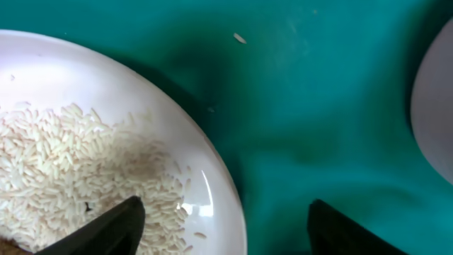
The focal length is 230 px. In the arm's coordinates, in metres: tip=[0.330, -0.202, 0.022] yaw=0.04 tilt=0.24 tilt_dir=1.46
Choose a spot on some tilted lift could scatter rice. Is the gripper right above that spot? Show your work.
Tilted lift could scatter rice: pixel (64, 163)
Where the gripper would land: (223, 188)
Offset right in the image ≈ -0.076 m
Offset up in the image ≈ 0.013 m
Image right, in the arm's axes = (cos(yaw), sin(yaw)) = (cos(0.04), sin(0.04)) = (0.999, 0.040)
Image up, in the arm's axes = (-sin(yaw), cos(yaw)) = (-0.040, 0.999)
Move = offset right × image right + offset up × image up = -0.076 × (0.999, 0.040) + 0.013 × (-0.040, 0.999) = (-0.076, 0.010) m
Goal = tip + move = (0.330, -0.202) + (-0.076, 0.010) = (0.254, -0.192) m
Distance to move = √((-0.076)² + 0.010²) = 0.077 m
Lined up (within 0.02 m)? 0.077 ≥ 0.02, so no
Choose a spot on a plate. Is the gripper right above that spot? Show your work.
Plate: pixel (71, 84)
Where the gripper would land: (223, 188)
Offset right in the image ≈ -0.069 m
Offset up in the image ≈ 0.050 m
Image right, in the arm's axes = (cos(yaw), sin(yaw)) = (cos(0.04), sin(0.04)) = (0.999, 0.040)
Image up, in the arm's axes = (-sin(yaw), cos(yaw)) = (-0.040, 0.999)
Move = offset right × image right + offset up × image up = -0.069 × (0.999, 0.040) + 0.050 × (-0.040, 0.999) = (-0.071, 0.047) m
Goal = tip + move = (0.330, -0.202) + (-0.071, 0.047) = (0.259, -0.155) m
Distance to move = √((-0.071)² + 0.047²) = 0.085 m
Lined up (within 0.02 m)? 0.085 ≥ 0.02, so no
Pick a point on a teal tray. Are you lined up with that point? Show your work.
Teal tray: pixel (319, 106)
Where the gripper would land: (223, 188)
Offset right in the image ≈ 0.048 m
Offset up in the image ≈ 0.040 m
Image right, in the arm's axes = (cos(yaw), sin(yaw)) = (cos(0.04), sin(0.04)) = (0.999, 0.040)
Image up, in the arm's axes = (-sin(yaw), cos(yaw)) = (-0.040, 0.999)
Move = offset right × image right + offset up × image up = 0.048 × (0.999, 0.040) + 0.040 × (-0.040, 0.999) = (0.046, 0.042) m
Goal = tip + move = (0.330, -0.202) + (0.046, 0.042) = (0.376, -0.160) m
Distance to move = √(0.046² + 0.042²) = 0.062 m
Lined up (within 0.02 m)? 0.062 ≥ 0.02, so no
